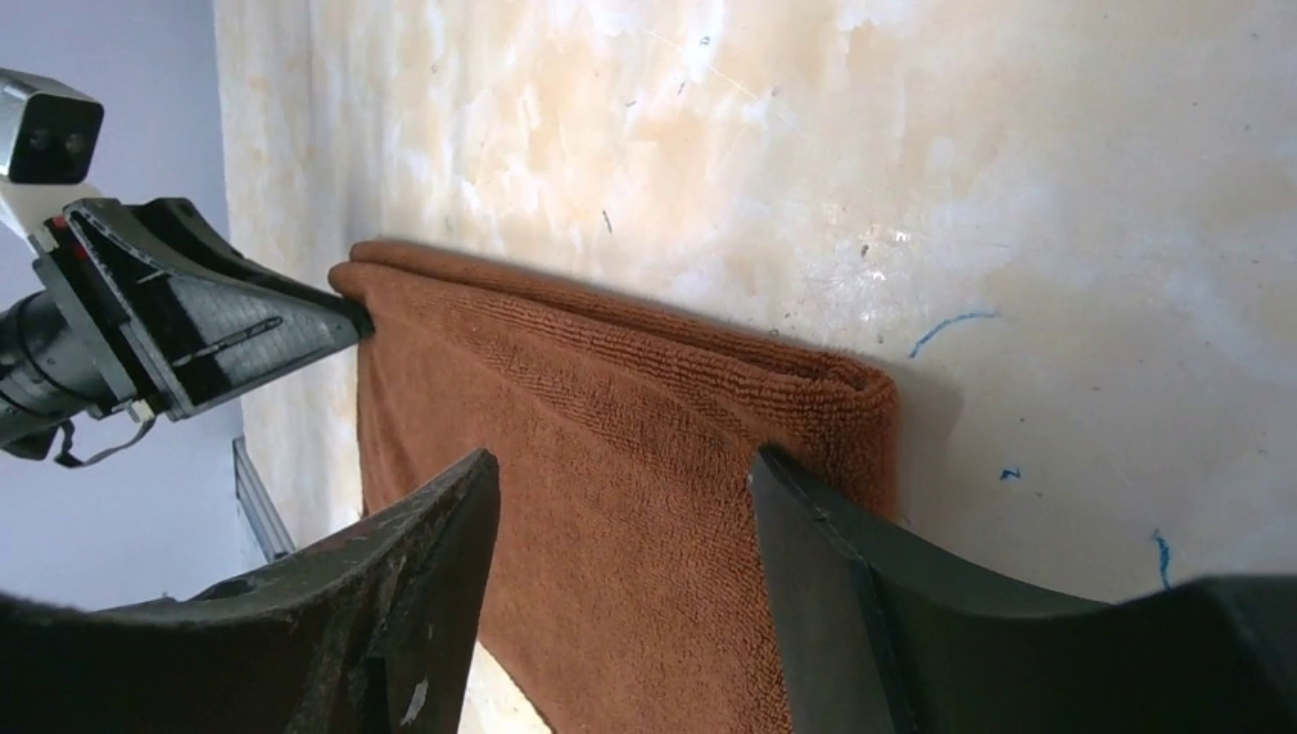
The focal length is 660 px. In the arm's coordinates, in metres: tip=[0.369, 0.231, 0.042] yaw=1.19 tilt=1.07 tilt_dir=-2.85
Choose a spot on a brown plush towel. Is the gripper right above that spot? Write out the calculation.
Brown plush towel: pixel (623, 401)
Going straight down, the gripper lands at: (701, 447)
Error right in the picture ≈ -0.031 m
Error up in the picture ≈ 0.007 m
Picture right, in the arm's axes = (cos(yaw), sin(yaw)) = (cos(1.19), sin(1.19)) = (0.372, 0.928)
Picture up, in the arm's axes = (-sin(yaw), cos(yaw)) = (-0.928, 0.372)
Move = error right × picture right + error up × picture up = -0.031 × (0.372, 0.928) + 0.007 × (-0.928, 0.372) = (-0.018, -0.026) m
New position = tip + move = (0.369, 0.231) + (-0.018, -0.026) = (0.351, 0.205) m
Distance to move = √((-0.018)² + (-0.026)²) = 0.032 m
Lined up (within 0.02 m)? 0.032 ≥ 0.02, so no
